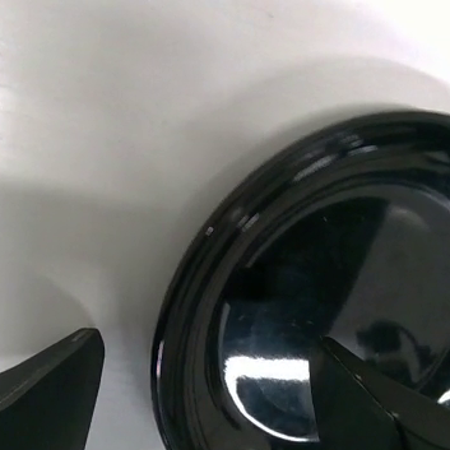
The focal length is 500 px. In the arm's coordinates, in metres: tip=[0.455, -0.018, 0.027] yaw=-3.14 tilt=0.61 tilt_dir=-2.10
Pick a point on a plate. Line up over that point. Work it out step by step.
Plate: pixel (391, 237)
Where the gripper would land: (200, 340)
Error right in the picture ~ 0.067 m
Error up in the picture ~ 0.026 m
Picture right, in the arm's axes = (cos(yaw), sin(yaw)) = (cos(-3.14), sin(-3.14)) = (-1.000, -0.002)
Picture up, in the arm's axes = (-sin(yaw), cos(yaw)) = (0.002, -1.000)
Move = error right * picture right + error up * picture up = 0.067 * (-1.000, -0.002) + 0.026 * (0.002, -1.000) = (-0.067, -0.026) m
Target = tip + move = (0.455, -0.018) + (-0.067, -0.026) = (0.388, -0.044) m
Length of the move = sqrt((-0.067)**2 + (-0.026)**2) = 0.072 m
Lined up already (within 0.02 m)? 0.072 >= 0.02, so no
